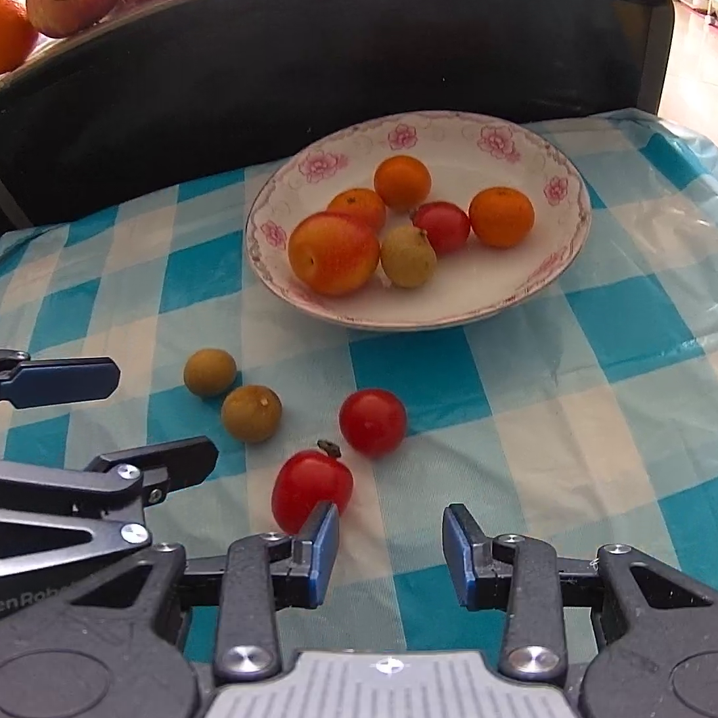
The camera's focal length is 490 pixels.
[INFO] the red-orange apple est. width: 4.4 centimetres.
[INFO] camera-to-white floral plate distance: 20.1 centimetres.
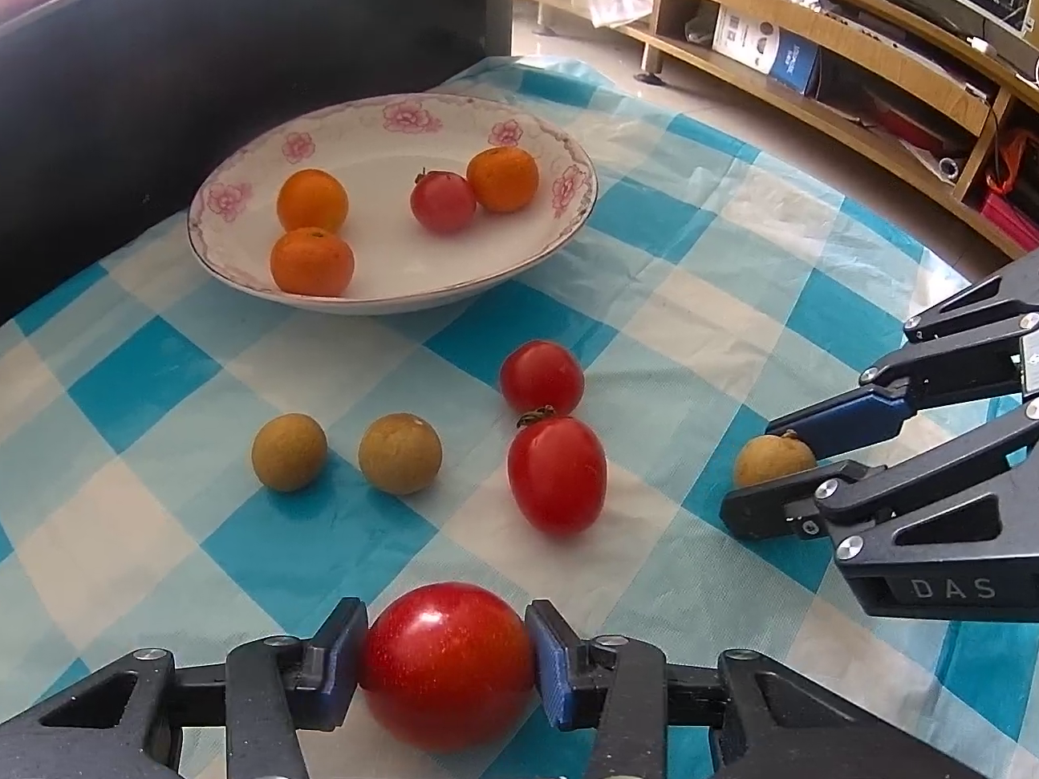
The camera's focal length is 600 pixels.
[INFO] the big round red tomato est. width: 3.8 centimetres.
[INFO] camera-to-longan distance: 16.8 centimetres.
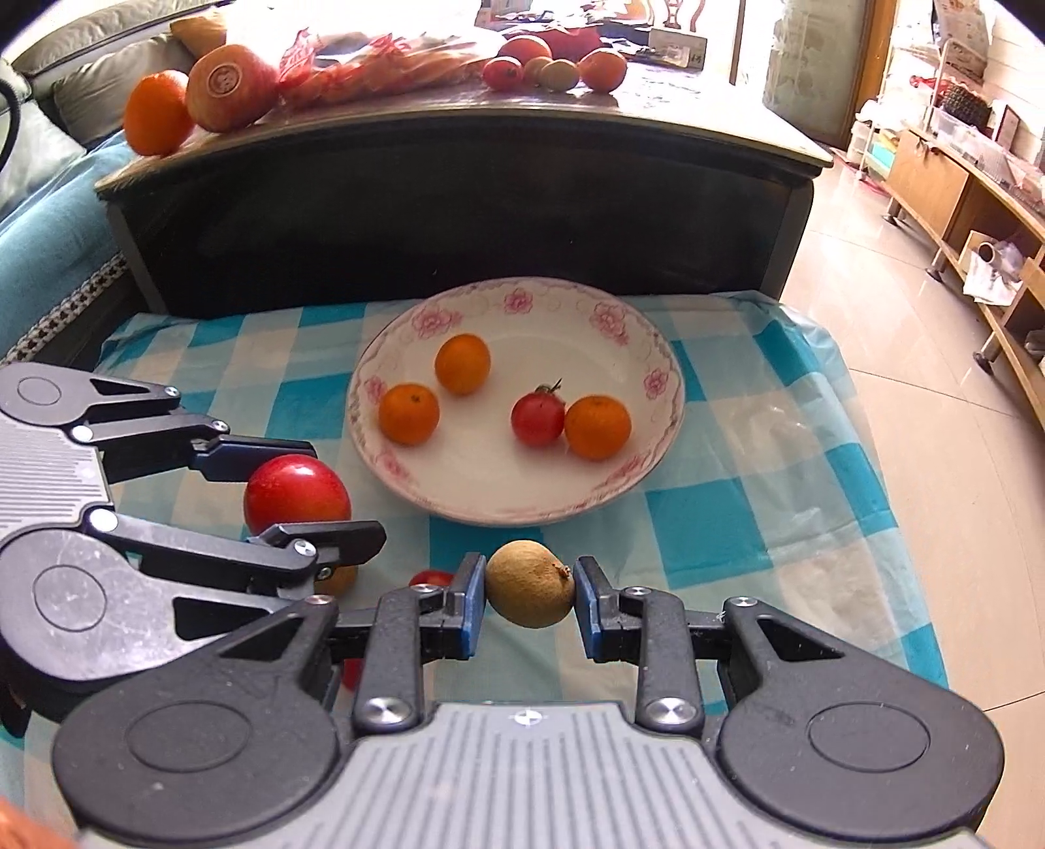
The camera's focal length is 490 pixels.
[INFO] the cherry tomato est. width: 3.0 centimetres.
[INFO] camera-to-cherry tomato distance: 24.6 centimetres.
